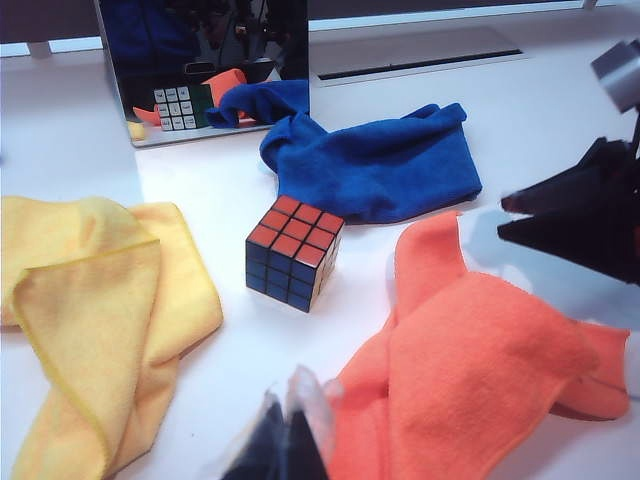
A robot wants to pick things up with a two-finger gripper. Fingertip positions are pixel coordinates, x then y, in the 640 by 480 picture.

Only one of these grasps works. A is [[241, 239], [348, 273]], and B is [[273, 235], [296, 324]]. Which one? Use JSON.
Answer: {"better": "A", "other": "finger_hits_object"}

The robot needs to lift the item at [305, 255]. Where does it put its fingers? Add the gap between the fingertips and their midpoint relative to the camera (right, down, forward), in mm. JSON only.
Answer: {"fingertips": [[237, 268], [343, 241]], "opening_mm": 90, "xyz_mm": [-28, 10, 360]}

